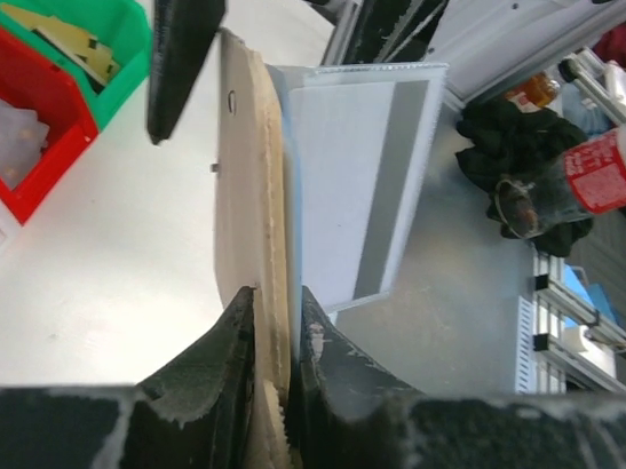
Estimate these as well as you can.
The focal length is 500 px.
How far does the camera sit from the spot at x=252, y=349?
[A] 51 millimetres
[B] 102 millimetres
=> B
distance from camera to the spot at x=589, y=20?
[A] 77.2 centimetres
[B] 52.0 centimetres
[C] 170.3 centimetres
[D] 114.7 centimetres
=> A
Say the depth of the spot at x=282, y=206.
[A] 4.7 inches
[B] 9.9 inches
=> A
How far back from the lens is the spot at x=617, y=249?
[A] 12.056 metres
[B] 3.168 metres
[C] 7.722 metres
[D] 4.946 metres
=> B
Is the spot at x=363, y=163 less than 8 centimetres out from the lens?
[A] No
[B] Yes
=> A
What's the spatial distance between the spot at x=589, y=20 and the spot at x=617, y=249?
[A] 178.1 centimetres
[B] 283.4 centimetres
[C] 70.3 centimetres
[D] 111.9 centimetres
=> B
